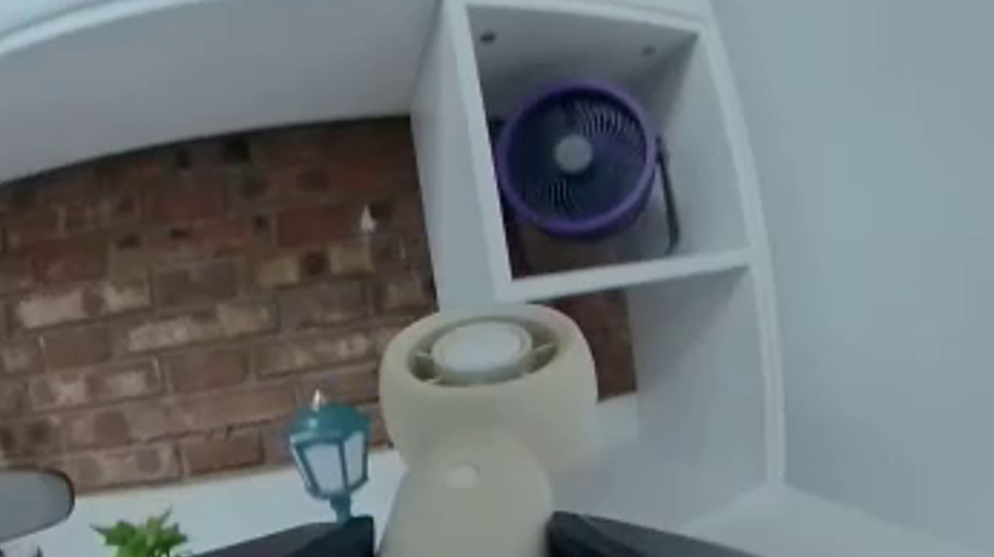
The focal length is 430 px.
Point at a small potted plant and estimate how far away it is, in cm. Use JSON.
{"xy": [142, 544], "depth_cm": 31.0}
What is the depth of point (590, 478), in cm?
51.4
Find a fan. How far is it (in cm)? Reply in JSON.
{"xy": [581, 156], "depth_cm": 38.0}
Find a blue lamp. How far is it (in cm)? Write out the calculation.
Position in the image: (326, 437)
Endpoints: (293, 455), (364, 459)
Size in pixels = sqrt((364 - 293)^2 + (459 - 455)^2) = 71 px
Actual size: about 5.9 cm
Distance = focal length * actual size / size in pixels = 430 * 5.9 / 71 = 35.7 cm
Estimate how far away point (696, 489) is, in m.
0.44
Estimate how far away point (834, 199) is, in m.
0.32
